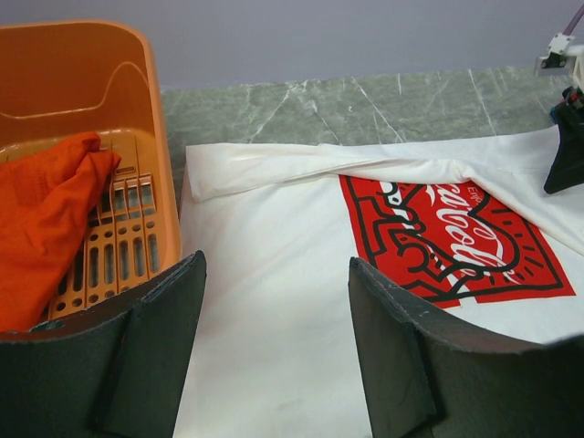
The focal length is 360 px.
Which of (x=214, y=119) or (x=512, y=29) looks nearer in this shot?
(x=214, y=119)

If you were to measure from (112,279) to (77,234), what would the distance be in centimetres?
6.1

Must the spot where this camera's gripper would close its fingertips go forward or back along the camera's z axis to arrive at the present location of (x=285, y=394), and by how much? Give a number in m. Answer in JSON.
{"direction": "forward", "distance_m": 0.192}

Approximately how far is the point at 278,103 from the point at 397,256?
12.75 inches

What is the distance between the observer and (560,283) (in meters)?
0.430

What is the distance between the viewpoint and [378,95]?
2.048ft

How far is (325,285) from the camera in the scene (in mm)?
409

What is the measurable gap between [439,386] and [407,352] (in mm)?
16

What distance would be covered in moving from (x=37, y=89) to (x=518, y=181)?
652 millimetres

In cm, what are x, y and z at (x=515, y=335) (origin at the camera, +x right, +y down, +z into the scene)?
(24.7, 12.5, 38.8)

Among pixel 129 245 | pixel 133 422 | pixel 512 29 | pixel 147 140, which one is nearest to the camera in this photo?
pixel 133 422

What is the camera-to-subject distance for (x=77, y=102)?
44.5 cm

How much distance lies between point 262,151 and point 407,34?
0.346m

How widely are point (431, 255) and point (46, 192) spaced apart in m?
0.441

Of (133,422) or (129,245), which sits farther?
(129,245)

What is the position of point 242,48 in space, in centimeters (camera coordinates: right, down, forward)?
(-7.8, -27.8, 57.2)

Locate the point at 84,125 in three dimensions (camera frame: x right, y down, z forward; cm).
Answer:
(-27.4, -12.8, 47.0)

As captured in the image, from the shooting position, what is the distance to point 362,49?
617 millimetres

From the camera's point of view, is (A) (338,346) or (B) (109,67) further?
(B) (109,67)

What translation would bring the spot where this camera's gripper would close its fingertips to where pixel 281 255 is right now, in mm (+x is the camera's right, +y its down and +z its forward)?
(-5, 22, 278)

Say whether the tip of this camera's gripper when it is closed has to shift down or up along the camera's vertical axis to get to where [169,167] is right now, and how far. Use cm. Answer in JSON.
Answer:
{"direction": "up", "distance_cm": 6.2}

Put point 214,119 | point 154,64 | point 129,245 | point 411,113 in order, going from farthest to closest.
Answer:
1. point 411,113
2. point 214,119
3. point 129,245
4. point 154,64

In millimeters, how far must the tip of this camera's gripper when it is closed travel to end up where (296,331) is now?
248

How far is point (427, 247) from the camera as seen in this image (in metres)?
0.444

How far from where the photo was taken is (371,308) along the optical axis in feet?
0.361

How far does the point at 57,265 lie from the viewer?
0.357 meters

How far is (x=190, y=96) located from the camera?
1.932ft
